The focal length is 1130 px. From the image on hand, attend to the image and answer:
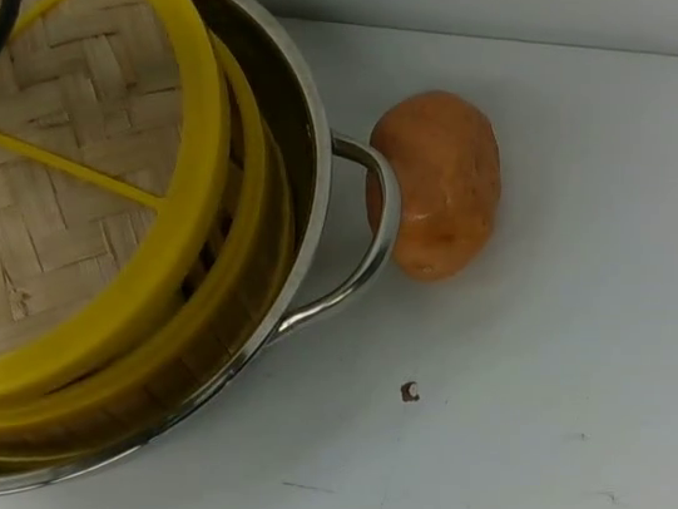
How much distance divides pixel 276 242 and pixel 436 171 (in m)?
0.076

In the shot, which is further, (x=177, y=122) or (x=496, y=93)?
(x=496, y=93)

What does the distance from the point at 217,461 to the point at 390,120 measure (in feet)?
0.565

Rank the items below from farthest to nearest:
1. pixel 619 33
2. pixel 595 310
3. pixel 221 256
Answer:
pixel 619 33 → pixel 595 310 → pixel 221 256

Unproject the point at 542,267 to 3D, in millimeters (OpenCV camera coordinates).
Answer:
(95, 6, 530)

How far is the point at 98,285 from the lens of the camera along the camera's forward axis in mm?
454

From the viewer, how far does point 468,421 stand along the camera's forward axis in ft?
1.637

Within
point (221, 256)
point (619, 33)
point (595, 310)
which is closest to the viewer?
point (221, 256)

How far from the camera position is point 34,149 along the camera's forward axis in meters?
0.477

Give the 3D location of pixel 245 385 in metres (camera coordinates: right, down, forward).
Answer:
(-0.043, 0.061, 0.524)

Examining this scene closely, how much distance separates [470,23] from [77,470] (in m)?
0.303

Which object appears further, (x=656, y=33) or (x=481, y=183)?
(x=656, y=33)

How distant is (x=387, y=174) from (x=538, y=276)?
0.093m

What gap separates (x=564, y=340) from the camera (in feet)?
1.675

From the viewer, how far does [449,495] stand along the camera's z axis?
484mm

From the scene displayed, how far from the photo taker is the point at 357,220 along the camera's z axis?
1.828 ft

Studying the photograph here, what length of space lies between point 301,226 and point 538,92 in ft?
0.530

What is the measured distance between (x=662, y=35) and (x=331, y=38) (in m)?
0.170

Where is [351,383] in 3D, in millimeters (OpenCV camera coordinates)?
(6, 59, 517)

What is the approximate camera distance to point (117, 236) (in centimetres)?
46.1

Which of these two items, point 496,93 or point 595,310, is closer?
point 595,310

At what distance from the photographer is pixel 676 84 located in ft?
1.858

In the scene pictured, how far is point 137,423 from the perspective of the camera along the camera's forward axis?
1.524 feet
